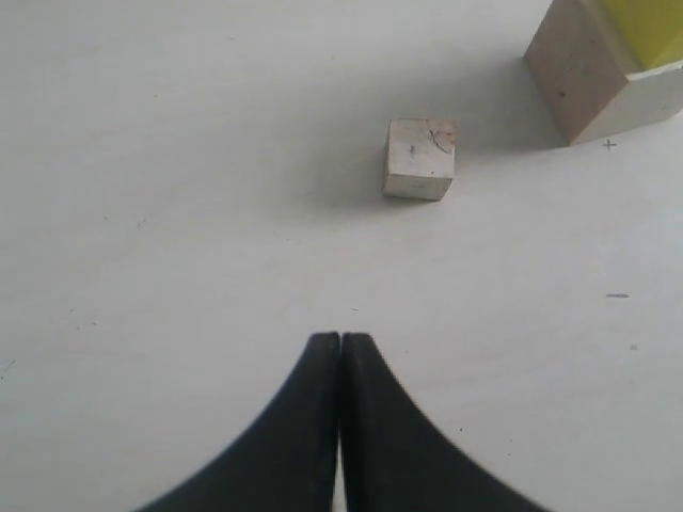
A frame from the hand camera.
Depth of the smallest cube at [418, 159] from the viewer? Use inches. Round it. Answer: 13 in from the camera.
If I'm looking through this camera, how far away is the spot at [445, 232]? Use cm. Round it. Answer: 34 cm or so.
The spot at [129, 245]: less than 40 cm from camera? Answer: yes
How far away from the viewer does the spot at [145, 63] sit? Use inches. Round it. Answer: That's 15 in.
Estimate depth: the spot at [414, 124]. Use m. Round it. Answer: Estimated at 0.33 m.
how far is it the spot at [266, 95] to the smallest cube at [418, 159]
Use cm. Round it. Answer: The distance is about 13 cm.
